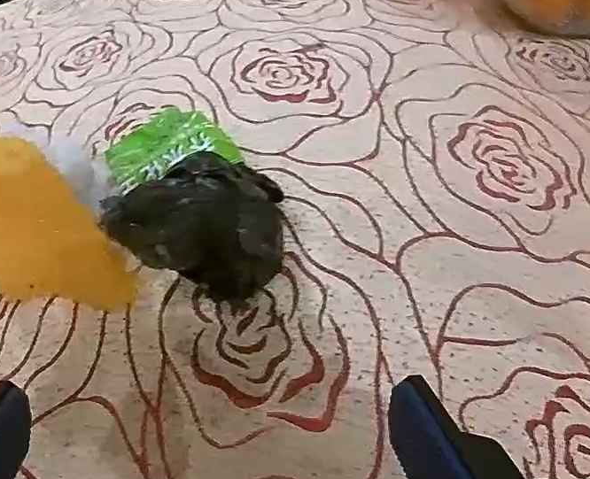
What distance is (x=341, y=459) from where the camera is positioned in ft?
0.508

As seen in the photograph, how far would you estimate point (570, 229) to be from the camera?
212 millimetres

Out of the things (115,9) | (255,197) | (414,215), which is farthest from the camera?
(115,9)

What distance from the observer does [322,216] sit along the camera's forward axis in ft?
0.754

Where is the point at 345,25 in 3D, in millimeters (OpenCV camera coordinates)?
(40, -151, 367)

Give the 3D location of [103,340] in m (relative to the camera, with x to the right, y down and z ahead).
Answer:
(-0.071, 0.038, 0.193)

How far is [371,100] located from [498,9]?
17.4cm

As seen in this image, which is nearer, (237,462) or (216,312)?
(237,462)

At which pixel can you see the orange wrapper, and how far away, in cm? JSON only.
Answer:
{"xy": [29, 220], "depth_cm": 16.8}

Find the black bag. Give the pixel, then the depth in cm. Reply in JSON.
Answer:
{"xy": [206, 228], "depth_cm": 16.9}

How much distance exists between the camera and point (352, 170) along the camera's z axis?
0.821ft

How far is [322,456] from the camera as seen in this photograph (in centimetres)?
15.6

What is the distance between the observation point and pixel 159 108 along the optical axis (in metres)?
0.308

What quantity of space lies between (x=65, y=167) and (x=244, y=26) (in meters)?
0.222

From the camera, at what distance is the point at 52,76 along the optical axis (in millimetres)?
364

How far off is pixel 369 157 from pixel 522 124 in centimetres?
8.8

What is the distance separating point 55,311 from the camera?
20.5 cm

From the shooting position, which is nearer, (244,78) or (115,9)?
(244,78)

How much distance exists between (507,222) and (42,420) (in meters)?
0.196

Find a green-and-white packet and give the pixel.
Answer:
(171, 144)
